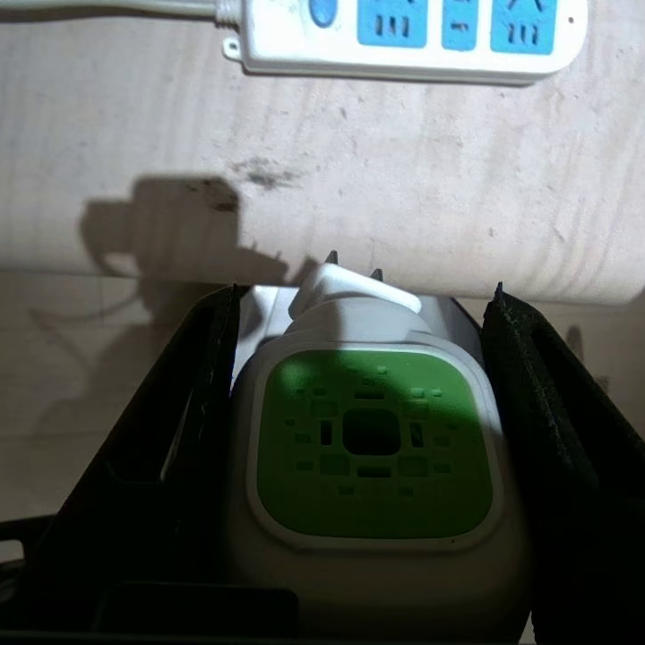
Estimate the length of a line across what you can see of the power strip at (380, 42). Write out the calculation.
Actual size ≈ 17.9 cm
Edges: (224, 42), (582, 42)
Size in pixels = 582 - 224 = 358 px
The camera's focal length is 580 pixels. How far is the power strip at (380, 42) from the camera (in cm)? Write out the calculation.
Depth = focal length * actual size / size in pixels = 580 * 17.9 / 358 = 29.0 cm
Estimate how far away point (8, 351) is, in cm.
106.3
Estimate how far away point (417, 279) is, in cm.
33.3
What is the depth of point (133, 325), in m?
1.081
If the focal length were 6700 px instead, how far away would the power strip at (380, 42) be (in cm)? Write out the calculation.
Depth = focal length * actual size / size in pixels = 6700 * 17.9 / 358 = 335.0 cm
